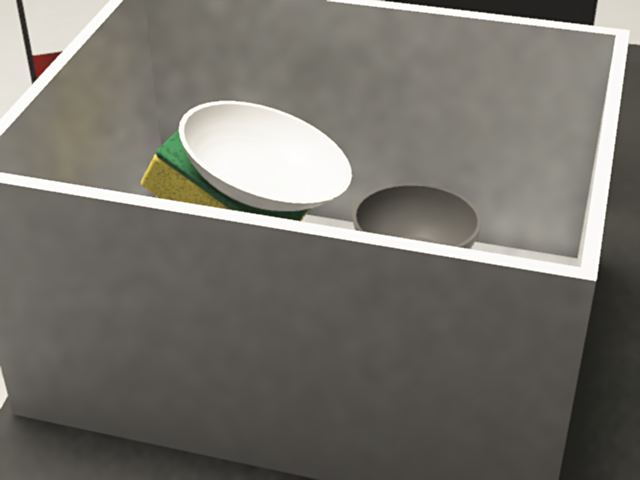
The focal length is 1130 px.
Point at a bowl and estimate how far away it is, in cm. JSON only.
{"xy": [418, 215], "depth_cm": 95.2}
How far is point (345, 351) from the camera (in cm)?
71.3
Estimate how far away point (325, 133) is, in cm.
97.4
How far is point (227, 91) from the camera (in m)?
0.97
